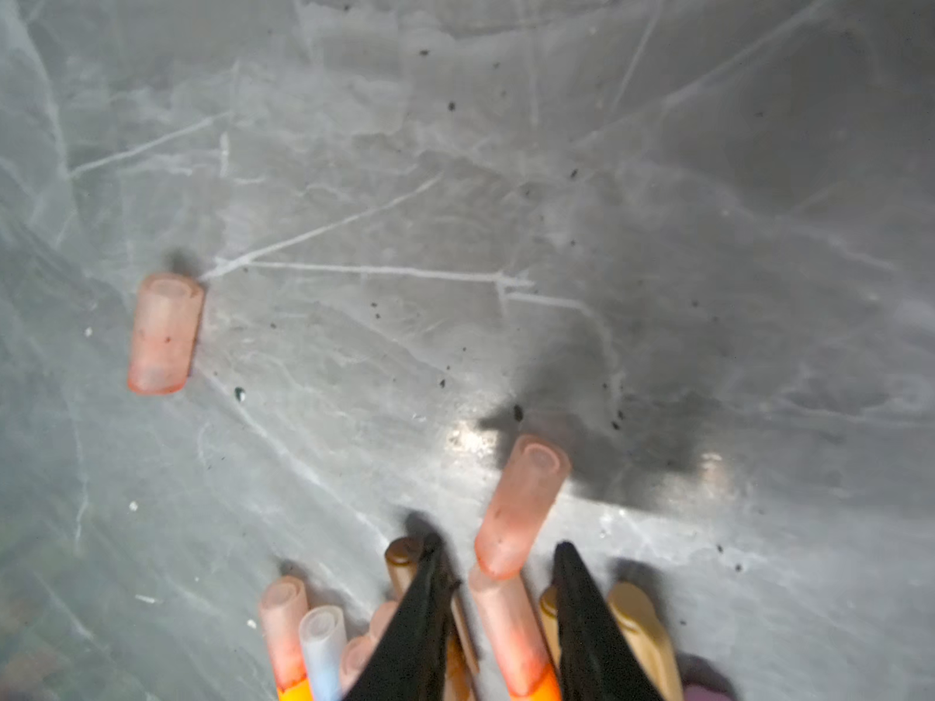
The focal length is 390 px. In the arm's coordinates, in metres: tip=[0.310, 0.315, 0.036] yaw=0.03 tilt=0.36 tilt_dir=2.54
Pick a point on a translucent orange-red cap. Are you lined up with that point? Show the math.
Translucent orange-red cap: at (521, 504)
Going straight down, the gripper lands at: (501, 542)
Offset right in the picture ~ 0.004 m
Offset up in the picture ~ 0.010 m
Picture right, in the arm's axes = (cos(yaw), sin(yaw)) = (cos(0.03), sin(0.03)) = (1.000, 0.030)
Picture up, in the arm's axes = (-sin(yaw), cos(yaw)) = (-0.030, 1.000)
Move = offset right * picture right + offset up * picture up = 0.004 * (1.000, 0.030) + 0.010 * (-0.030, 1.000) = (0.004, 0.010) m
Target = tip + move = (0.310, 0.315) + (0.004, 0.010) = (0.314, 0.325) m
Distance to move = sqrt(0.004**2 + 0.010**2) = 0.011 m
Lined up (within 0.02 m)? 0.011 < 0.02, so yes
